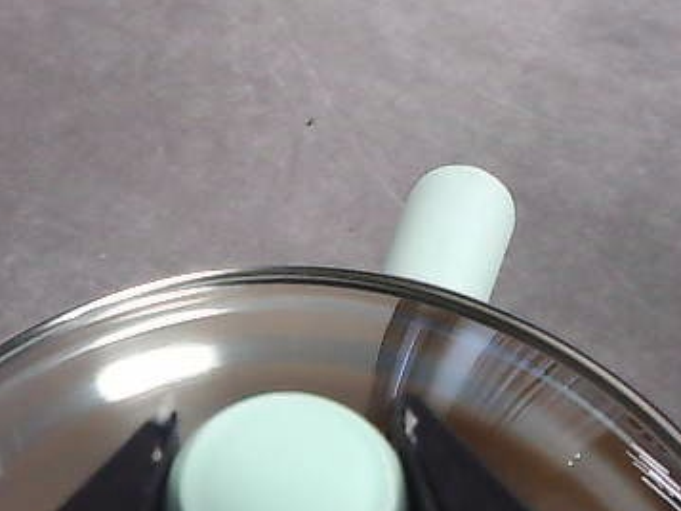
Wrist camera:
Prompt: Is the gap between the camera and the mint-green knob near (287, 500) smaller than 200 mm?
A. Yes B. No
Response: A.

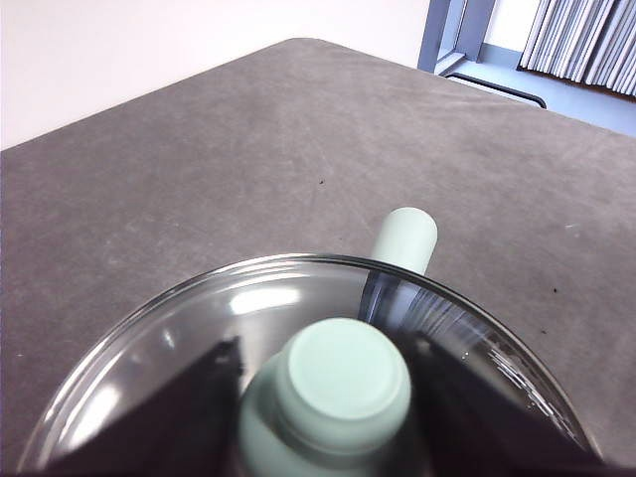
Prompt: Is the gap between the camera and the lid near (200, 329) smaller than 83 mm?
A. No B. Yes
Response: A.

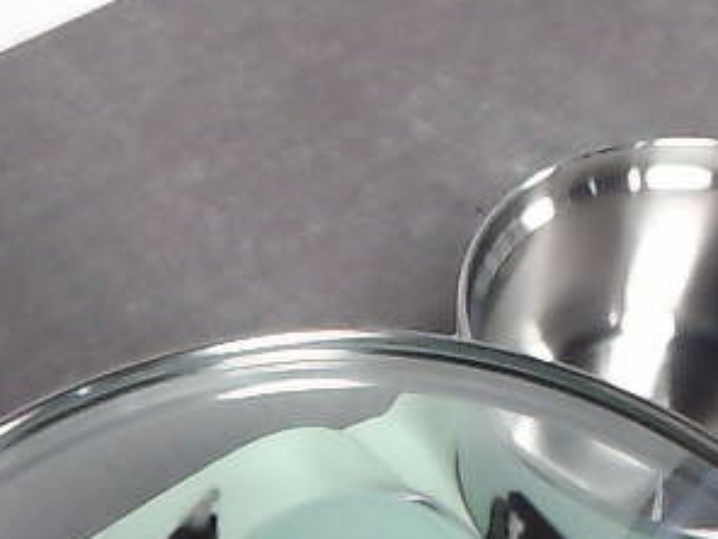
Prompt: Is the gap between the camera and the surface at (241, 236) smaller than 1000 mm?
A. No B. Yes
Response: B.

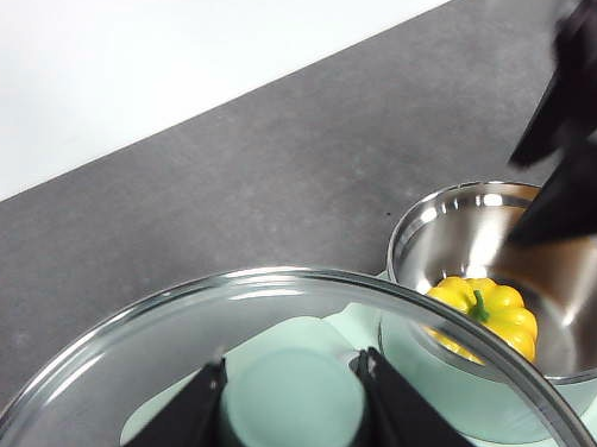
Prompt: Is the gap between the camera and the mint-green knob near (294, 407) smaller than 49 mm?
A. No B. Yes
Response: A.

